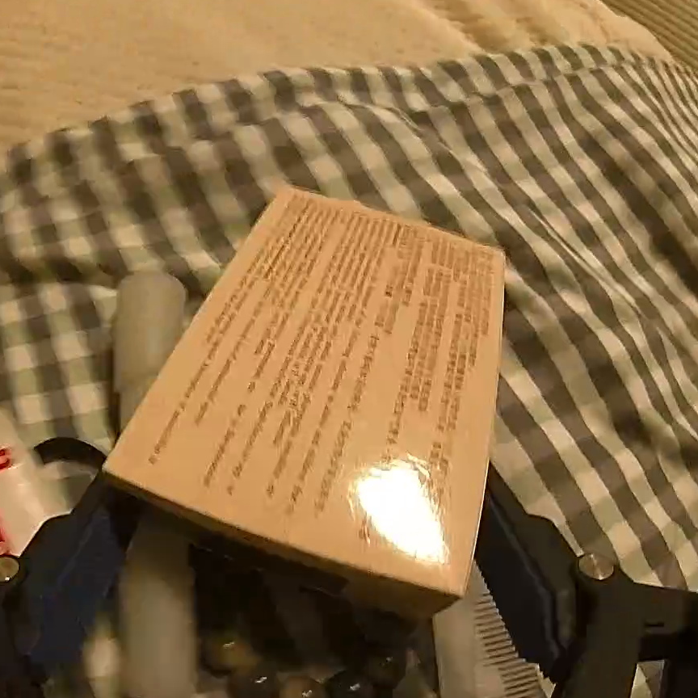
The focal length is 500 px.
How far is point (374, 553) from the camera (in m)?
0.079
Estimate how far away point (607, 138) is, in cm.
18.7
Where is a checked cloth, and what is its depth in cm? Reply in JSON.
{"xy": [679, 237], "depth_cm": 16.6}
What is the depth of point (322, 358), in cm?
10.3
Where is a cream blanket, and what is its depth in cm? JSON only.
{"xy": [154, 27], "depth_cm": 20.2}
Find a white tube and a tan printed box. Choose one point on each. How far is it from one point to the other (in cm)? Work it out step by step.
White tube: pixel (154, 609), depth ≈ 10.1 cm
Tan printed box: pixel (332, 383), depth ≈ 10.0 cm
Offset in the image plane ≈ 6.9 cm
Depth offset = 10.1 − 10.0 = 0.1 cm
Total distance = √(offset in the image plane² + depth offset²) = √(6.9² + 0.1²) = 6.9 cm
